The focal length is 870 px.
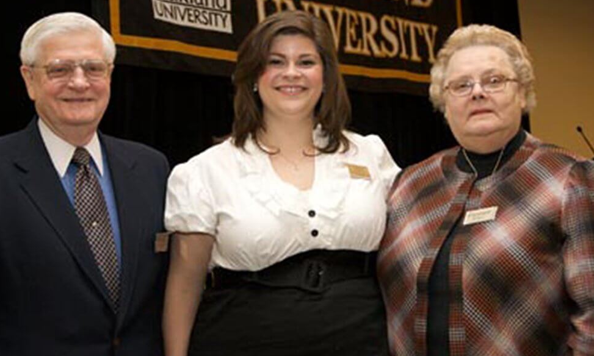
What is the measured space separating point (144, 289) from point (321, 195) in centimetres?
48

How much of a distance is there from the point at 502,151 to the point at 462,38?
11.8 inches

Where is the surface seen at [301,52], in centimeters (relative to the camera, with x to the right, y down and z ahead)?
(1, -32, 224)

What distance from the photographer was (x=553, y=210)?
194 centimetres

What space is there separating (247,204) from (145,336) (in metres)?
0.40

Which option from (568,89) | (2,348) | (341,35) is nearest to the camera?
(2,348)

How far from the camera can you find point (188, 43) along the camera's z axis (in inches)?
167

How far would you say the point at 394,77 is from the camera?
533 cm

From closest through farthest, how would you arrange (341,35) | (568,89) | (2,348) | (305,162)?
(2,348)
(305,162)
(341,35)
(568,89)

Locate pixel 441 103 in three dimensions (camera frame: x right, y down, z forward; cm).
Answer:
(37, -19, 224)

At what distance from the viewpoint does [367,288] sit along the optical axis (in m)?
2.13

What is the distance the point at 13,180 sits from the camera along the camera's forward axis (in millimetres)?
1930

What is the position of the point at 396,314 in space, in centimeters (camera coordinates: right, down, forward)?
(24, 33, 210)

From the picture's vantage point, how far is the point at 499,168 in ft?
6.93

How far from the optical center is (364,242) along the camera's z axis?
214cm

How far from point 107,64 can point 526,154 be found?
3.38ft

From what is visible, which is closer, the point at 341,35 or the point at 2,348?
the point at 2,348

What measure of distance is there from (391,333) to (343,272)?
0.19 m

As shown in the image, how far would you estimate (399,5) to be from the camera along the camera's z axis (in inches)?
215

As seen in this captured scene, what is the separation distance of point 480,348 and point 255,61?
90cm

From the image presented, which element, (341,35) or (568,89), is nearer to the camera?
(341,35)

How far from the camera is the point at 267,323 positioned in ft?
6.66
